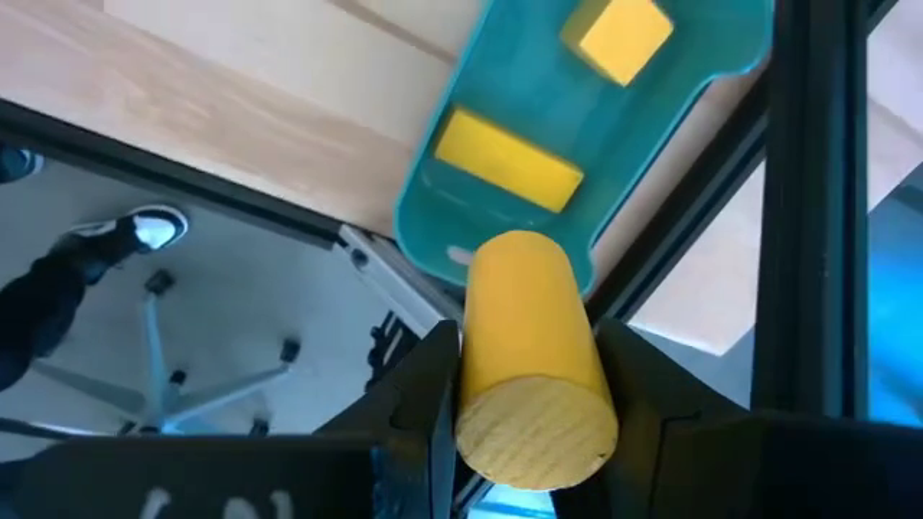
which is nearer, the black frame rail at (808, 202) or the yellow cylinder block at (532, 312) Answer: yellow cylinder block
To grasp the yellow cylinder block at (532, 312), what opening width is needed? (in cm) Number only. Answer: 2.6
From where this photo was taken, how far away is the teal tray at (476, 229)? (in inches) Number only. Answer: 10.5
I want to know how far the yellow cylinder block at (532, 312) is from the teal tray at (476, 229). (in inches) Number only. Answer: 7.0
